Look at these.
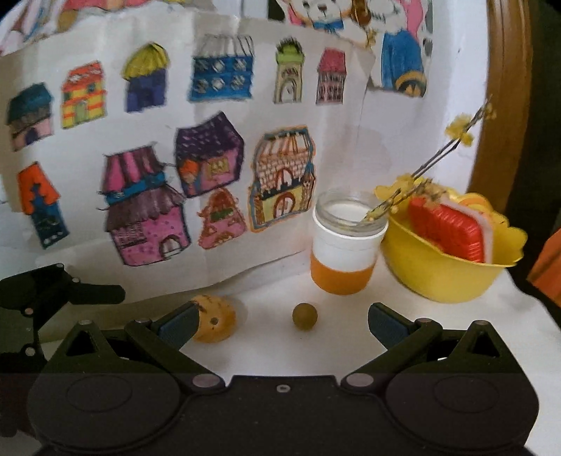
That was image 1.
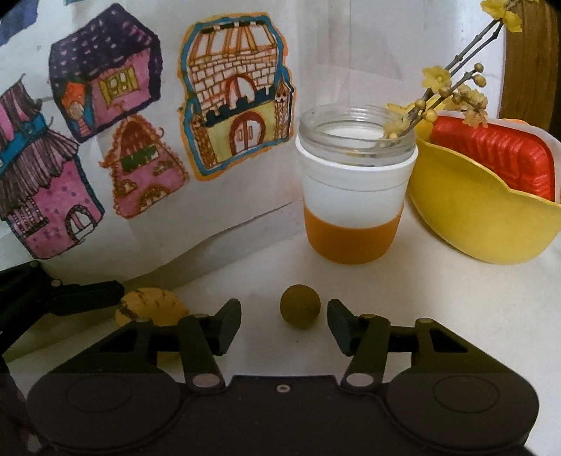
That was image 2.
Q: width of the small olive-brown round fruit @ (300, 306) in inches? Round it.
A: 1 in.
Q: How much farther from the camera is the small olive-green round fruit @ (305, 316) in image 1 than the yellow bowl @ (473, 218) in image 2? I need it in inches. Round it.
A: 4 in.
